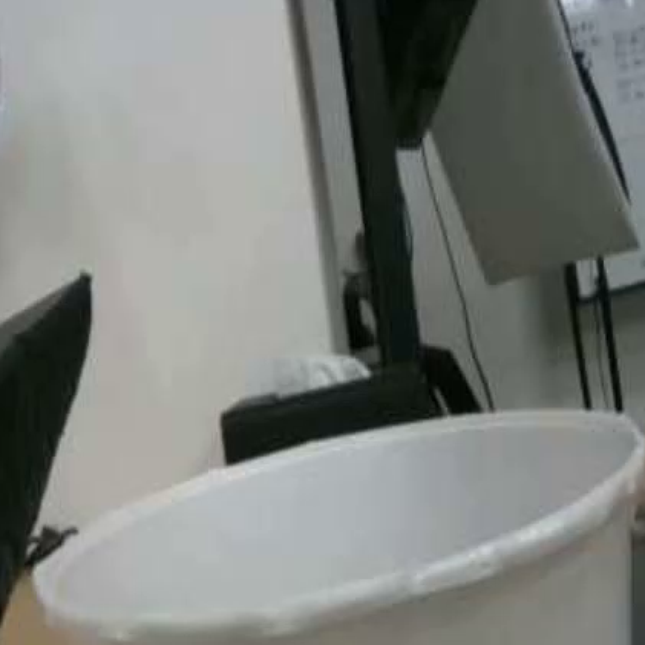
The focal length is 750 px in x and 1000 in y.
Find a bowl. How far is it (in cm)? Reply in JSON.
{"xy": [366, 627], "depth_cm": 19.3}
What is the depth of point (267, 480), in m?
0.393
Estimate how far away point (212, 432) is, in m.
0.839
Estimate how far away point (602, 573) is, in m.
0.230
